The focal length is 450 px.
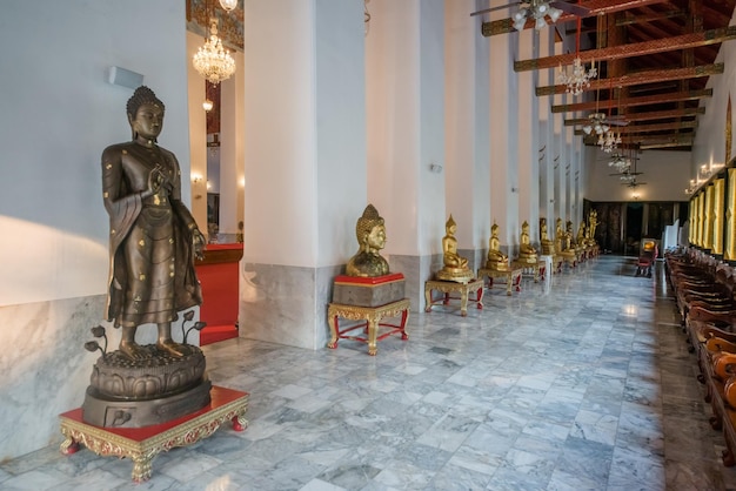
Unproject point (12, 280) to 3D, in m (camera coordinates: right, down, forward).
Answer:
(-2.04, 0.20, 2.60)

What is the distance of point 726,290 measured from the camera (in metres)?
5.55

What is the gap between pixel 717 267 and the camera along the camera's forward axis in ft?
22.7

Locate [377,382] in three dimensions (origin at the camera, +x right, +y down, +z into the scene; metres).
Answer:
(0.08, 1.16, 3.83)

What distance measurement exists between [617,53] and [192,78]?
1018cm

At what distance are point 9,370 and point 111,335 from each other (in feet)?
2.03

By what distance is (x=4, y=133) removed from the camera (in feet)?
8.36

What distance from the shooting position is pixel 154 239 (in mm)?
2646

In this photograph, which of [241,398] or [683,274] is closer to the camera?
[241,398]

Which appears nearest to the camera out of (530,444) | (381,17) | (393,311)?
(530,444)

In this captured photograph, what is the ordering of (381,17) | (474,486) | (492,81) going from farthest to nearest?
1. (492,81)
2. (381,17)
3. (474,486)

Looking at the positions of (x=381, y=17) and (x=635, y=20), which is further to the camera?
(x=635, y=20)

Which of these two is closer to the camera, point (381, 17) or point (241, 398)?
point (241, 398)

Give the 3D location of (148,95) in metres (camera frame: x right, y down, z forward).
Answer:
(-1.31, -0.90, 2.71)

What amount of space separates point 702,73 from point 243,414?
13.1 meters

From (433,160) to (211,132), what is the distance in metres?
13.2

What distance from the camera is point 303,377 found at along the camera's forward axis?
3939 millimetres

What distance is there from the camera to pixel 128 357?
101 inches

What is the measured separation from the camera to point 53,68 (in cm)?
277

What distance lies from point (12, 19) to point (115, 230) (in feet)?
4.45

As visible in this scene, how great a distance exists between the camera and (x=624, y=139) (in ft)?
70.6

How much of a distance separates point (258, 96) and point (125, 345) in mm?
3468

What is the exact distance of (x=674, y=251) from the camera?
1518cm
